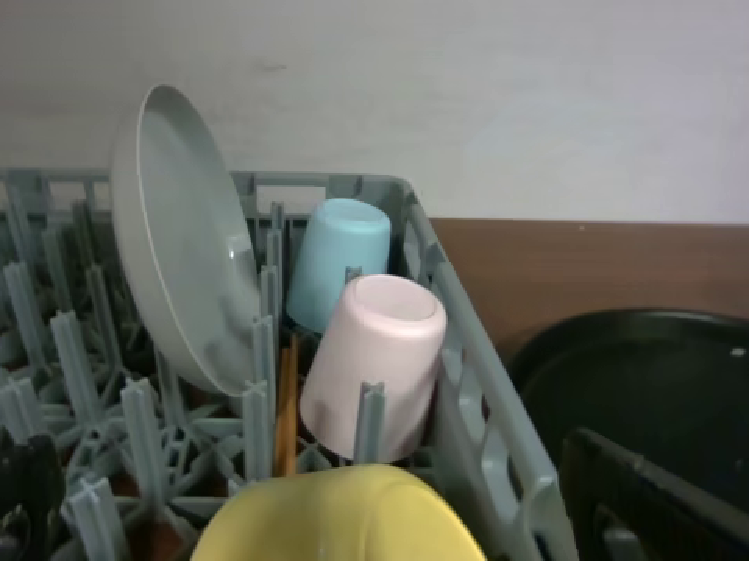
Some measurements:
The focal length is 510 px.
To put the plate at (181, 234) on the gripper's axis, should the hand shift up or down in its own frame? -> down
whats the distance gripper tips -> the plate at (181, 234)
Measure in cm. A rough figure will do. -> 26
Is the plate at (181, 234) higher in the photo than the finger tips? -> yes
